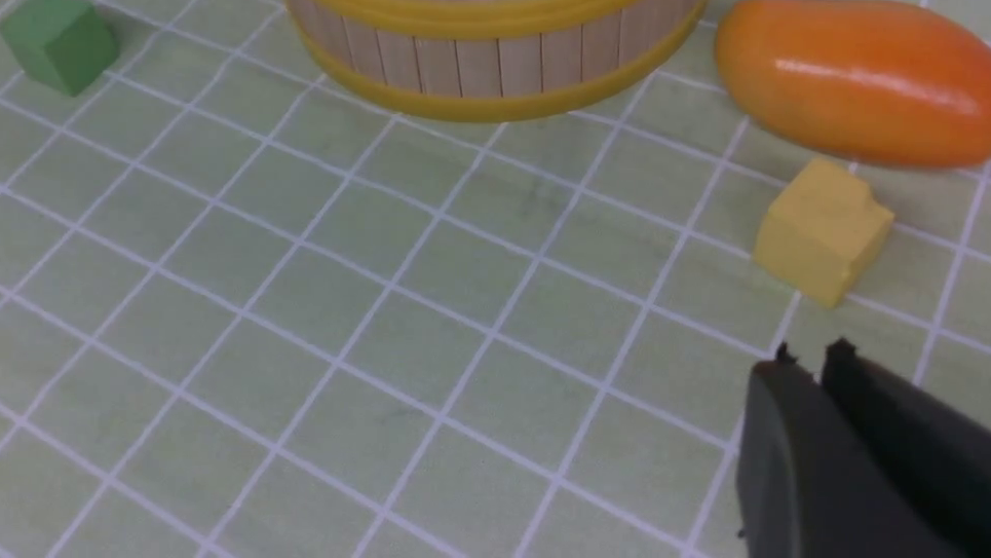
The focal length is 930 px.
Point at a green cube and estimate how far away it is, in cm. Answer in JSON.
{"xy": [59, 37], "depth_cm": 44.7}
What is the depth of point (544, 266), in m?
0.38
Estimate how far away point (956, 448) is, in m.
0.09
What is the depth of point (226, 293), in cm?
39.0
